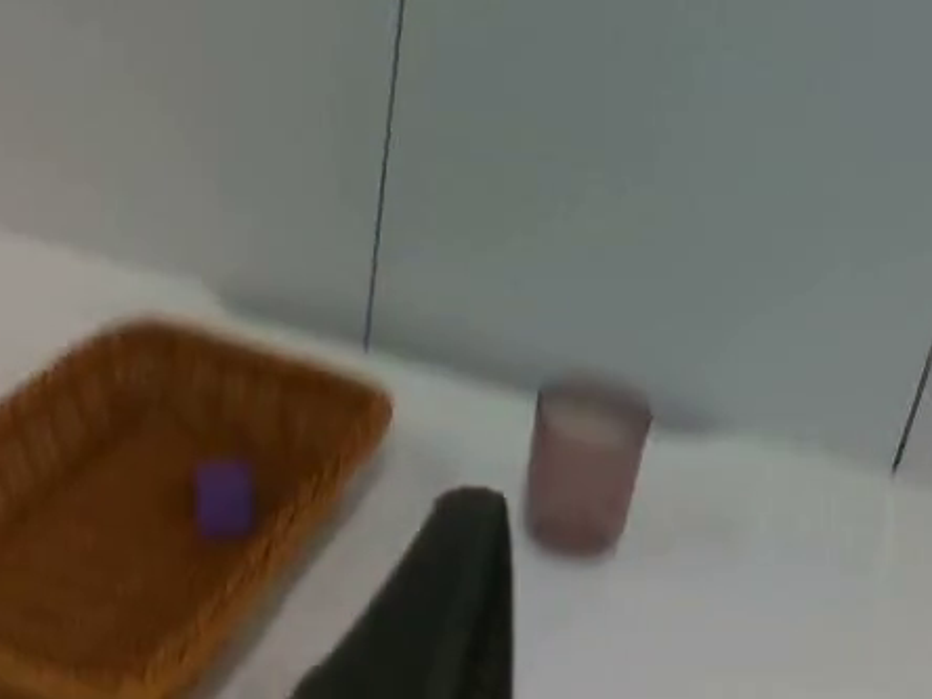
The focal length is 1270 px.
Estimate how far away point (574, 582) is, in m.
0.748
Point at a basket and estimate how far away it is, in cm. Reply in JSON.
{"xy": [59, 574], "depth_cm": 68.7}
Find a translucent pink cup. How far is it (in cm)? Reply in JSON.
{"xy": [592, 425], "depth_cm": 78.5}
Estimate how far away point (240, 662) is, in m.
0.657
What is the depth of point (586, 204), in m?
0.891
